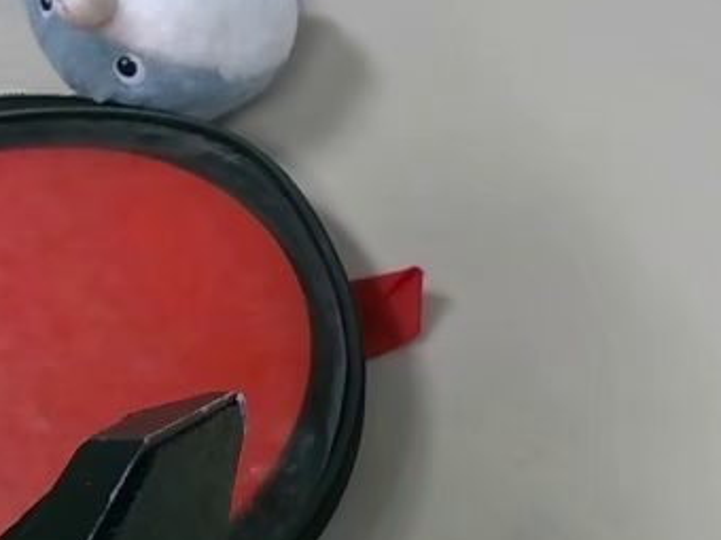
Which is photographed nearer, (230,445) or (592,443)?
(230,445)

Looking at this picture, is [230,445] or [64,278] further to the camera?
[64,278]

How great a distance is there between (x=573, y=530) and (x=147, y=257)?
0.429ft

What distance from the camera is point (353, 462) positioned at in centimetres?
19.4

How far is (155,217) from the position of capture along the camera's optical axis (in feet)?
0.76

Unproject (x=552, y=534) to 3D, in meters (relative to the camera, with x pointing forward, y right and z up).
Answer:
(0.201, 0.048, -0.066)

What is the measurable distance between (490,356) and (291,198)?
7.0 centimetres

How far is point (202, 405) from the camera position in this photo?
0.10 meters

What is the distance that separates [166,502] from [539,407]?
0.526ft

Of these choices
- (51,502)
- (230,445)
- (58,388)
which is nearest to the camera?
(51,502)

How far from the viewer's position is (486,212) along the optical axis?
261mm

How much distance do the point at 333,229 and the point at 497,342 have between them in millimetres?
61

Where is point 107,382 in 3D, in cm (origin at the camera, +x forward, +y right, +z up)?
(20.5, -6.1, -2.7)

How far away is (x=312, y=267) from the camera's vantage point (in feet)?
0.72

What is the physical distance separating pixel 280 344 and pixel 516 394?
0.07 meters

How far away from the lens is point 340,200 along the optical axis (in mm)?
264

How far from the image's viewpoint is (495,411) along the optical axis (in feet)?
0.73

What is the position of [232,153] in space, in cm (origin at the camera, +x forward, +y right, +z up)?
(24.2, -3.6, 3.3)

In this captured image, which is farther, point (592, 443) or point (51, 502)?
point (592, 443)

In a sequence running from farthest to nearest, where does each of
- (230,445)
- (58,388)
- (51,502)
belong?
(58,388)
(230,445)
(51,502)

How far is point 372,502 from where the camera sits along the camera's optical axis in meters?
0.21

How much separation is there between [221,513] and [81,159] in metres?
0.17

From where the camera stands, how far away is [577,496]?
207mm
